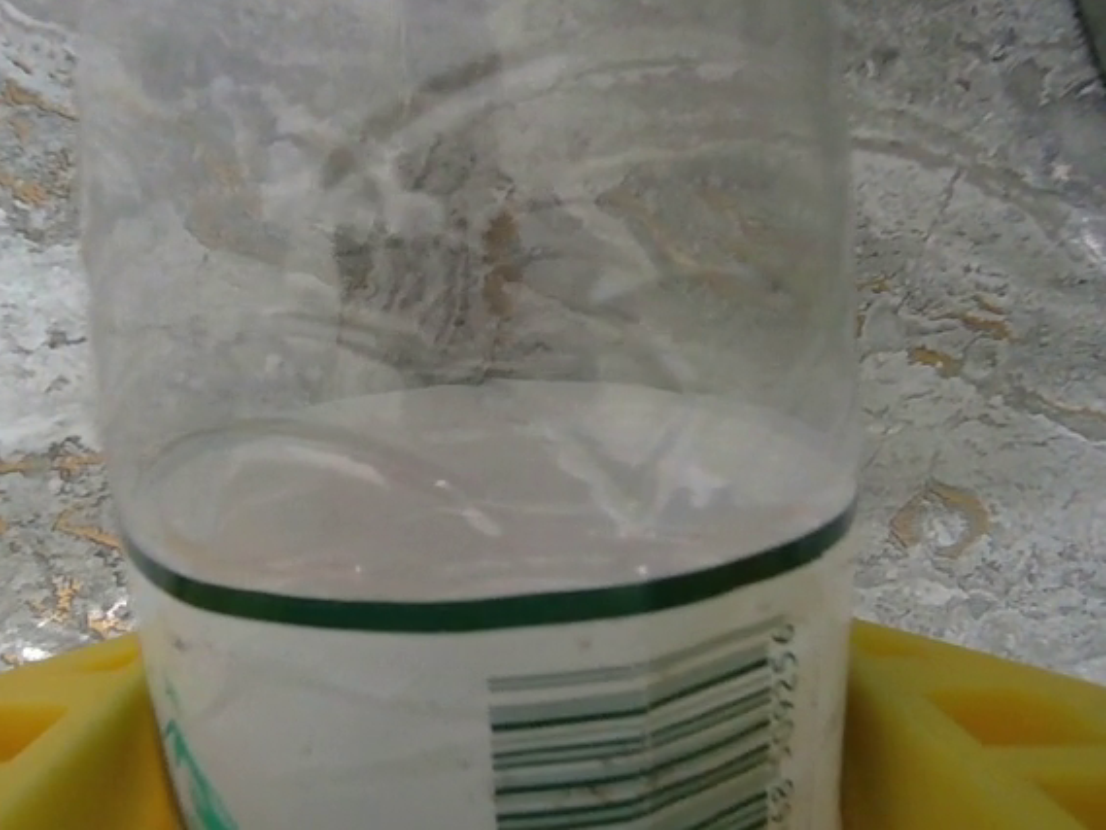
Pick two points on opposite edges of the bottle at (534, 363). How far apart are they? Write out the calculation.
Real size ≈ 10.3 cm
Edges: (98, 363), (854, 363)
Apparent size = 854 − 98 = 756 px
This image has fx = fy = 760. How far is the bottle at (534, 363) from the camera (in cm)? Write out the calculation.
Depth = focal length × real size ÷ apparent size = 760 × 10.3 ÷ 756 = 10.4 cm
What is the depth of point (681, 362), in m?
0.105
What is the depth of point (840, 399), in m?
0.107
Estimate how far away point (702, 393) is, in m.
0.106
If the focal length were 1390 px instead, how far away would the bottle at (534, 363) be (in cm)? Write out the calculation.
Depth = focal length × real size ÷ apparent size = 1390 × 10.3 ÷ 756 = 18.9 cm
